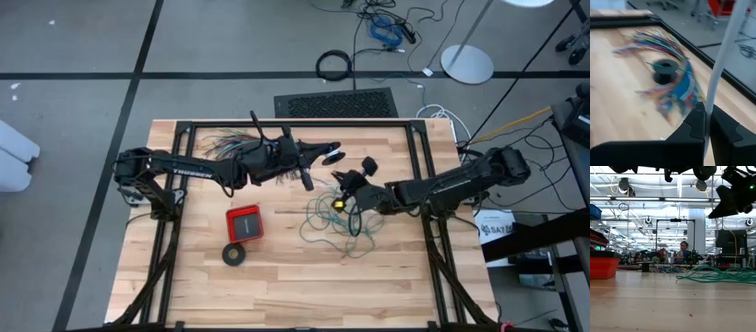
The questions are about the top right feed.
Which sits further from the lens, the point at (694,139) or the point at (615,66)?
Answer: the point at (615,66)
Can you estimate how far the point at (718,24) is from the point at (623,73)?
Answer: about 322.8 centimeters
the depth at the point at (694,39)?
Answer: about 241.1 centimeters
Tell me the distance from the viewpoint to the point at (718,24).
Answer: about 314.9 centimeters
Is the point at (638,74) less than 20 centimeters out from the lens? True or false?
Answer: false
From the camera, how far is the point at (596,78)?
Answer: about 36.2 centimeters
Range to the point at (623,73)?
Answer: about 39.0 centimeters
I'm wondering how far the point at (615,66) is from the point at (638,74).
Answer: about 6.5 centimeters
